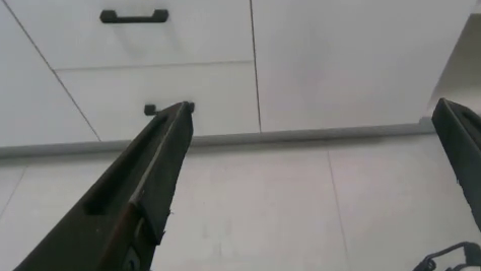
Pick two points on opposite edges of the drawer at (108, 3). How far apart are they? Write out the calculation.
True span ≈ 36.9 cm
Opposite edges: (10, 6), (249, 1)
Span in the image = sqrt((249 - 10)^2 + (6 - 1)^2) = 239 px
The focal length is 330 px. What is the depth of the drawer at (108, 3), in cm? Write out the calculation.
Depth = focal length * true span / span in the image = 330 * 36.9 / 239 = 50.9 cm
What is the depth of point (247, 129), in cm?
78.3
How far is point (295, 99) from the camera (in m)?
0.728
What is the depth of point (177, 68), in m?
0.626
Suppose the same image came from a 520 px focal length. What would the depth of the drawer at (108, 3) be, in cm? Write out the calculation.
Depth = focal length * true span / span in the image = 520 * 36.9 / 239 = 80.3 cm
